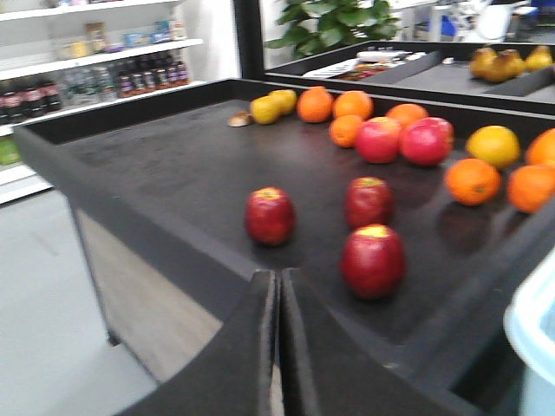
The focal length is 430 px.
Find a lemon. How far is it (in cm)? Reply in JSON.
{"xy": [494, 145], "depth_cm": 75.4}
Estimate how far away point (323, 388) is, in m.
0.07
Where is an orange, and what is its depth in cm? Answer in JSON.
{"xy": [473, 181], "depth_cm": 65.4}
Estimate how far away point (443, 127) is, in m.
0.80
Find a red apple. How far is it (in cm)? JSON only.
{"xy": [373, 260], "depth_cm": 46.6}
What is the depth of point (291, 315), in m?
0.09
